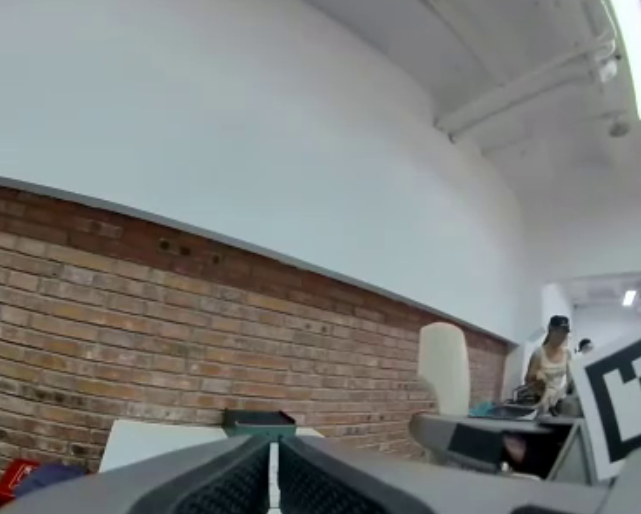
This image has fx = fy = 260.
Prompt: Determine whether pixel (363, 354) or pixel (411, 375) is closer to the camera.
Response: pixel (363, 354)

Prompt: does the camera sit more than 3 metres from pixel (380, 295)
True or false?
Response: false

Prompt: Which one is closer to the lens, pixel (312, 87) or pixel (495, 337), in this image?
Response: pixel (312, 87)

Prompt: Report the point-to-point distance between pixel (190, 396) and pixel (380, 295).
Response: 1.06 metres

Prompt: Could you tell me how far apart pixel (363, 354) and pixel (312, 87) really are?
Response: 1.33 metres

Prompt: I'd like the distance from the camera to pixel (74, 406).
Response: 0.53 metres

